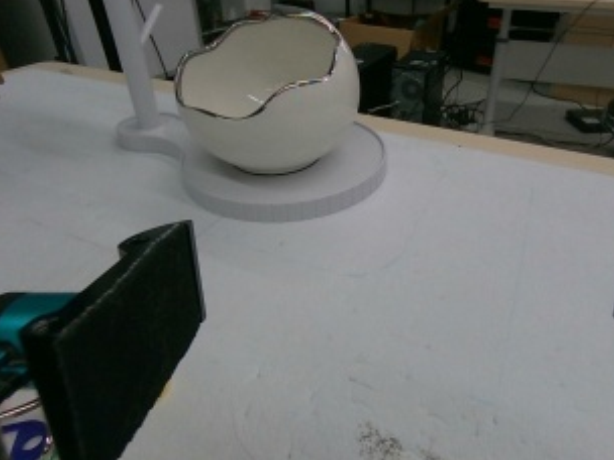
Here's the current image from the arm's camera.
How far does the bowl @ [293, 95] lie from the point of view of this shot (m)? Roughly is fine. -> The bowl @ [293, 95] sits about 0.27 m away.
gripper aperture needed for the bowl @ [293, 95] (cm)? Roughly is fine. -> Around 12 cm across.
